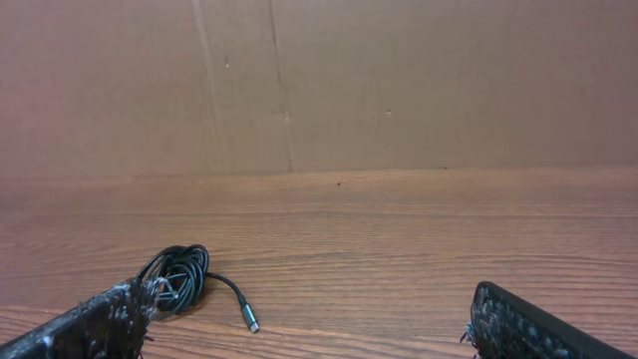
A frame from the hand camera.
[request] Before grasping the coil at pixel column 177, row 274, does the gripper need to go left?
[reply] yes
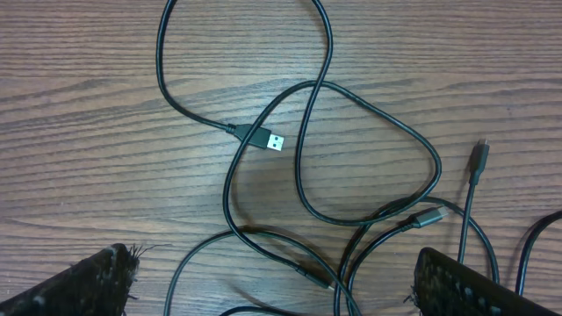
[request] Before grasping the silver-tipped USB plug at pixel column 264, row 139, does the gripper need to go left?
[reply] yes
